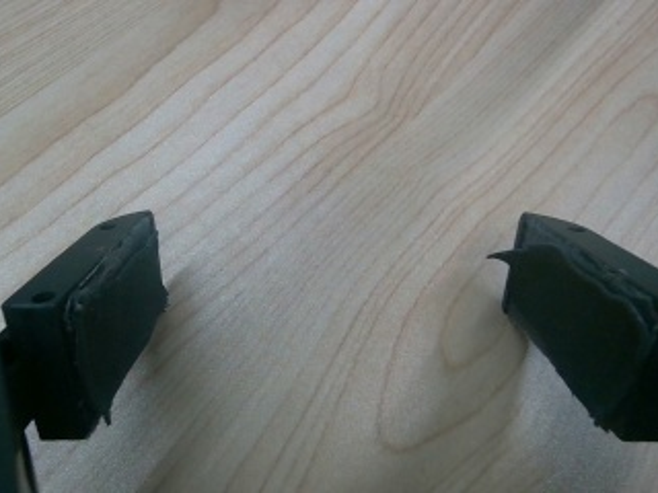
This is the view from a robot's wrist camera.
dist the spot at 87,448 to the spot at 426,315 in inches? Number only. Answer: 3.0
Estimate depth: the spot at 428,261. Measure in inches. Number only. Answer: 4.3
Estimate the distance from the camera to the spot at 436,296. Measure in inches. Number only. Answer: 4.1
Estimate depth: the spot at 216,335. Measure in inches. Number only. Answer: 3.8
From the camera, how far is the spot at 307,418 in inches? Number only. Answer: 3.6
What's the depth to the spot at 478,315 in inches? Number only. Answer: 4.1
What's the distance to the spot at 87,448 from the camera position in inches? Number only. Answer: 3.4
What depth would a depth sensor at the camera report for the spot at 426,315 in inches? Number only. Answer: 4.0
